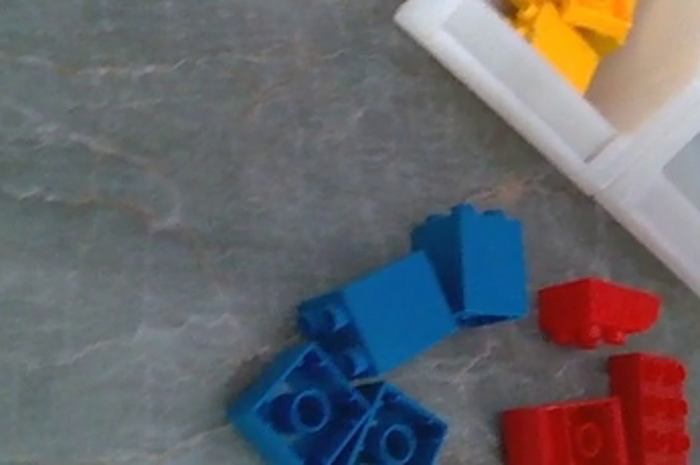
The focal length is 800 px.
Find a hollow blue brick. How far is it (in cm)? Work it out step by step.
Pixel: (474, 247)
Endpoints: (460, 205), (484, 324)
Span in the image = √((484 − 460)² + (324 − 205)²) = 121 px
True span ≈ 4.6 cm
Depth = focal length × true span / span in the image = 800 × 4.6 / 121 = 30.4 cm
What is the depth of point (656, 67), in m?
0.363
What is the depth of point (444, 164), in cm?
34.2
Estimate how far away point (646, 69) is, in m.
0.367
